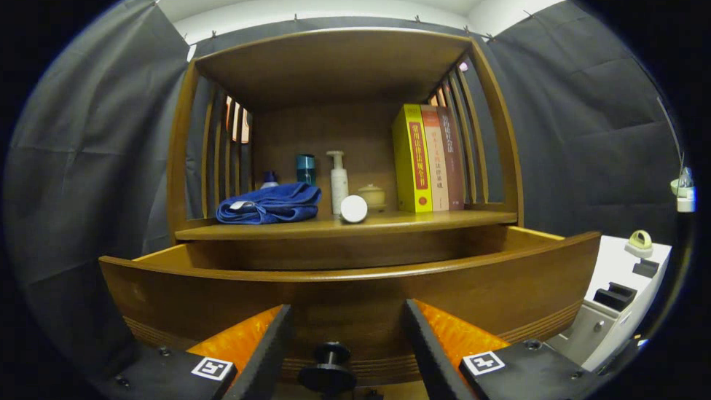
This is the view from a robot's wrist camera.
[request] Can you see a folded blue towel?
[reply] yes
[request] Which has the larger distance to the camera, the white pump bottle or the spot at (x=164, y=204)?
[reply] the spot at (x=164, y=204)
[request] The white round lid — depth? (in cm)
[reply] approximately 37.9 cm
